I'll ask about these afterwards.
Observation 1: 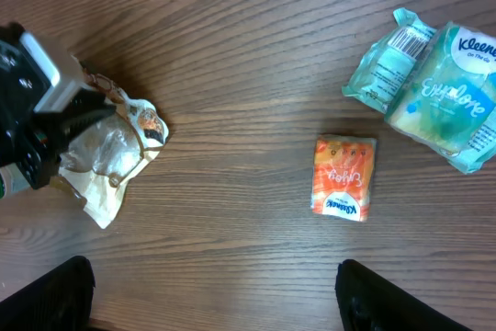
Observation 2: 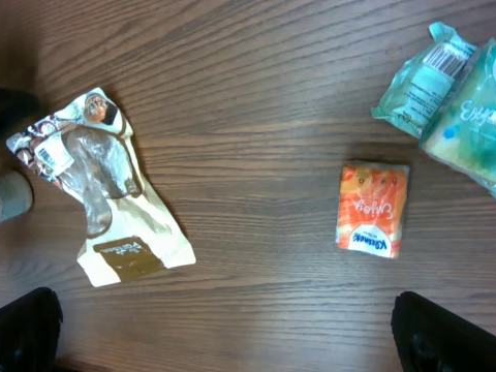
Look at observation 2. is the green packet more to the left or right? right
